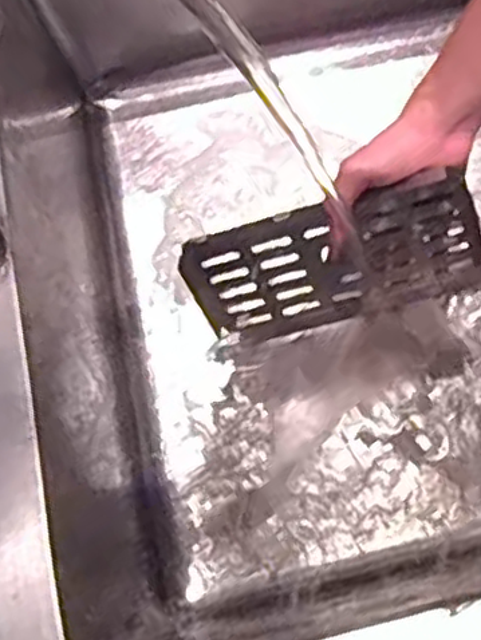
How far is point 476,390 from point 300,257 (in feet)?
0.78

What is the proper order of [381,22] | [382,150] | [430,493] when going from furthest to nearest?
[381,22] > [430,493] > [382,150]

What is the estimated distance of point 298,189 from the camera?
0.80m

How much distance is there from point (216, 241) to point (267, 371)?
19.4 cm

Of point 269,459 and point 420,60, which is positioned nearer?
point 269,459

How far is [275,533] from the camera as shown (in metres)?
0.72

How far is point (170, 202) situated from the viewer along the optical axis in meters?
0.81

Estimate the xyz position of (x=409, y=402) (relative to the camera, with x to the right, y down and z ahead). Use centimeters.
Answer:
(15.3, 7.4, 73.6)

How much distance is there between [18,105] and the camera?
812mm

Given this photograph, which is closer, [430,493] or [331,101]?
[430,493]

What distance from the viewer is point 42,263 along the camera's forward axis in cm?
55.8

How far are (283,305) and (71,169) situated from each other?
30.0 centimetres

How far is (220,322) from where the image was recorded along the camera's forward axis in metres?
0.66

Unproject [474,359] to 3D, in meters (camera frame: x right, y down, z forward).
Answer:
(0.216, 0.036, 0.742)

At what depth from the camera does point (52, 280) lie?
1.869 ft

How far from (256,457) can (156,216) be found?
0.25m

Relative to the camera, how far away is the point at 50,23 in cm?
77.3

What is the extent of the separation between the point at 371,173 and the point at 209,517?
1.147 feet

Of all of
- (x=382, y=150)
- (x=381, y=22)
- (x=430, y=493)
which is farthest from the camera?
(x=381, y=22)

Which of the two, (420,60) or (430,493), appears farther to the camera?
(420,60)

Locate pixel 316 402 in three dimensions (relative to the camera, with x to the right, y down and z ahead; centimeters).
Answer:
(7.0, 7.3, 74.5)

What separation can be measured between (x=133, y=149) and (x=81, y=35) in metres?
0.12

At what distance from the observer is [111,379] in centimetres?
77.8
